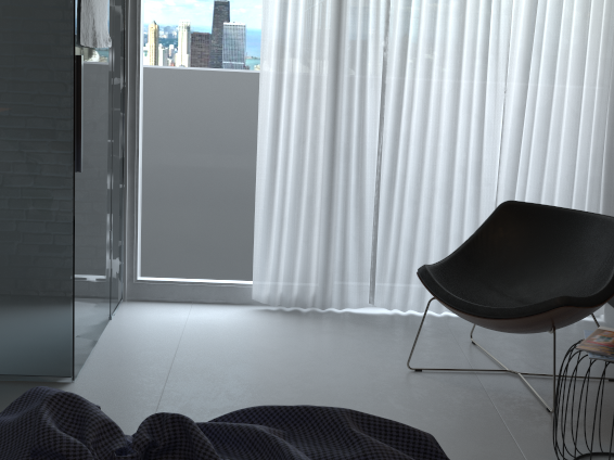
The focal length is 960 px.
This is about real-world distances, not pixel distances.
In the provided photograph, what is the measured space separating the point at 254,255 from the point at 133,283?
647mm

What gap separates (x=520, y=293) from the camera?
4177mm

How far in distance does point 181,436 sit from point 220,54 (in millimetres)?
3222

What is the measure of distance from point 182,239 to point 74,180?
1375 mm

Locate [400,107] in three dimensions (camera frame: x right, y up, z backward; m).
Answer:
(0.46, 0.60, -4.69)

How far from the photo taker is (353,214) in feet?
15.9

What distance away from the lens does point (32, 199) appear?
3652mm

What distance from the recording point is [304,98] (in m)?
4.69

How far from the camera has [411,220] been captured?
4.85 m

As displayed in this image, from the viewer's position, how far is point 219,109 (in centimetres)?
485

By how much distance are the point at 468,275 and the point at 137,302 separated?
5.75ft

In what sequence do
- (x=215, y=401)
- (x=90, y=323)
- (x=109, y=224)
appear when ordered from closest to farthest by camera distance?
1. (x=215, y=401)
2. (x=90, y=323)
3. (x=109, y=224)

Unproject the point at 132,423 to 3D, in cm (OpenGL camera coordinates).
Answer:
(-62, -69, -342)

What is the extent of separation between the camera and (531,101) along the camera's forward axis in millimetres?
4769

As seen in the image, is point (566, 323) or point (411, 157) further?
point (411, 157)

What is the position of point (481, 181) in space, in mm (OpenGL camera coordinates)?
(879, 244, -4816)

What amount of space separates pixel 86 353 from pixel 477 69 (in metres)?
2.32

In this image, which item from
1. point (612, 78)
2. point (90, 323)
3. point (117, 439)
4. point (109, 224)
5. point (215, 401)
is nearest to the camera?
point (117, 439)

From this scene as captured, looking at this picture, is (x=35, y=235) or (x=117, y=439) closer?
(x=117, y=439)

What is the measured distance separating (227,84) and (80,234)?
53.6 inches

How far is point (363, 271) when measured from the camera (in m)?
4.91

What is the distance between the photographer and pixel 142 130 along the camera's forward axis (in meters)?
4.86

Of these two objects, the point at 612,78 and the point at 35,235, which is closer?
the point at 35,235
